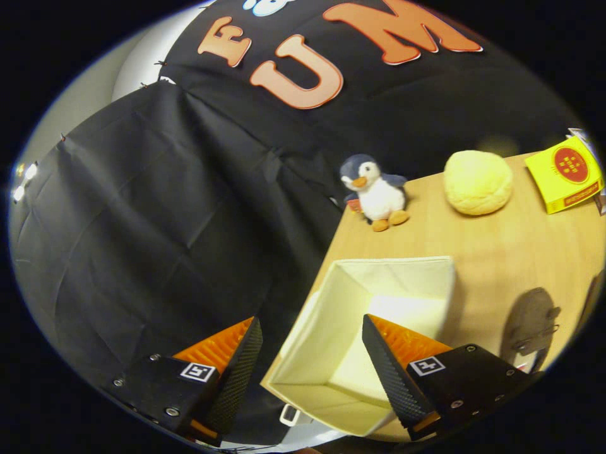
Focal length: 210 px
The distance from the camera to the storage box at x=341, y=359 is 305 millimeters.
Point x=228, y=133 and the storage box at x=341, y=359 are 1057 millimeters apart.
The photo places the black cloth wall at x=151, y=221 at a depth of 623 millimeters.
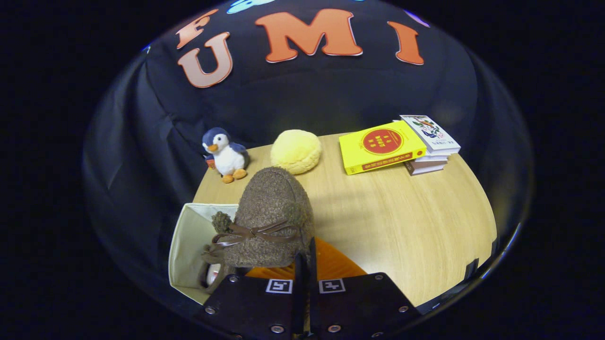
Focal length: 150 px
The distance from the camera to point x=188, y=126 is 677 millimeters.
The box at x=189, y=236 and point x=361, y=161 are 519 millimeters apart.
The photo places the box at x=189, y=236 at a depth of 261 millimeters.
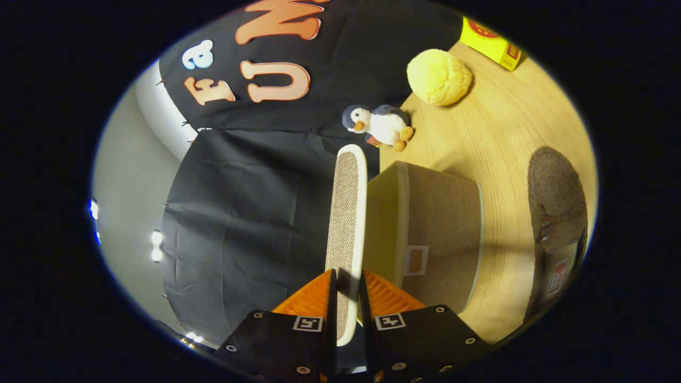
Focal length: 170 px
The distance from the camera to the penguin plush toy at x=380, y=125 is 466 millimeters.
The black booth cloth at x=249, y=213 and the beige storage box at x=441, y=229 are 918 millimeters apart.
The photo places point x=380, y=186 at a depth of 270 millimeters.
